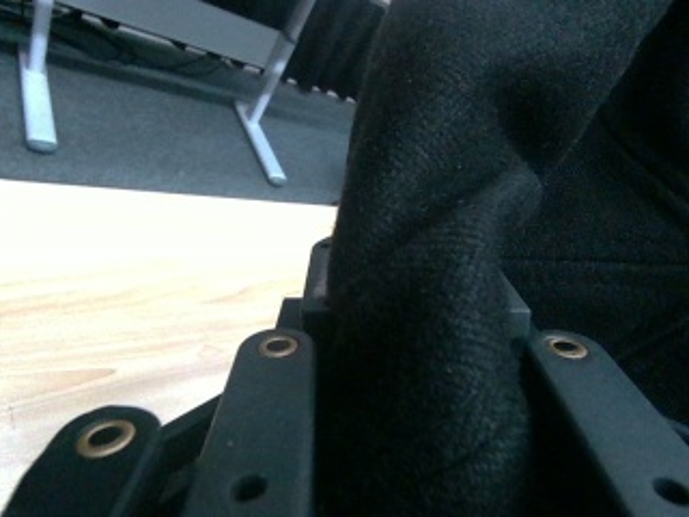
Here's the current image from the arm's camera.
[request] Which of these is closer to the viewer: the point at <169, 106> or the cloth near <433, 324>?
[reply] the cloth near <433, 324>
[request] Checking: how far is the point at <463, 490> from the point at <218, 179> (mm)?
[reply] Roughly 1562 mm in a straight line.
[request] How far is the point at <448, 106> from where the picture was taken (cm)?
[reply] It's about 8.1 cm away.
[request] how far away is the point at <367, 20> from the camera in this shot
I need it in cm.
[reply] Roughly 212.4 cm.
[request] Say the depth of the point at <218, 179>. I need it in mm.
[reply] Its depth is about 1536 mm.
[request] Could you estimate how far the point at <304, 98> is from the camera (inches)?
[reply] It's 94.1 in away.
